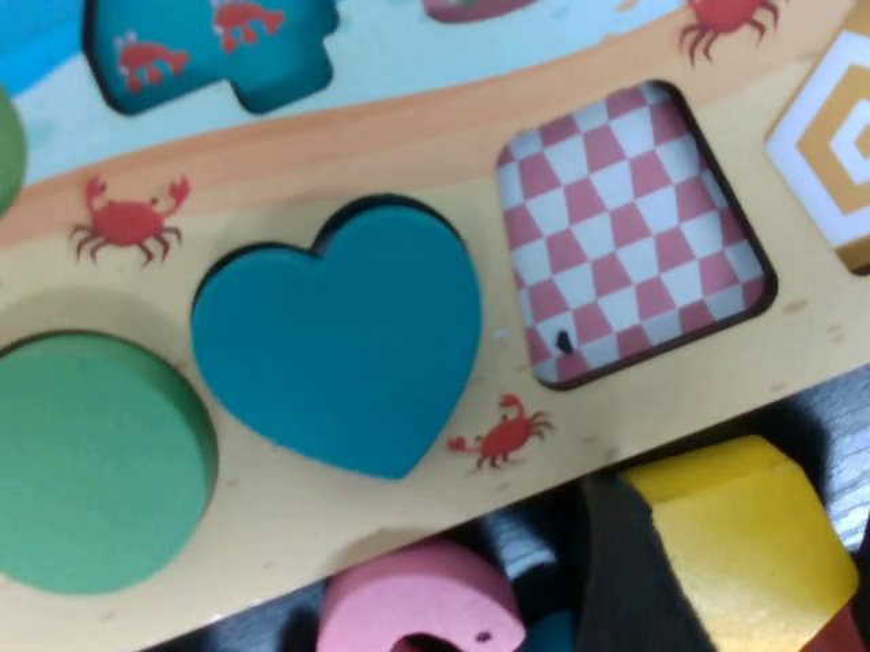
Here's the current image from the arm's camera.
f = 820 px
### I'm wondering whether the teal heart located at column 339, row 340 is less wide than 6 centimetres. (yes/no)
Yes.

### In this picture, how far from the camera is the green circle located at column 89, row 462?
Around 10.6 centimetres.

### Between the teal heart located at column 339, row 340 and the green circle located at column 89, row 462, what's the distance?
I get 3.5 centimetres.

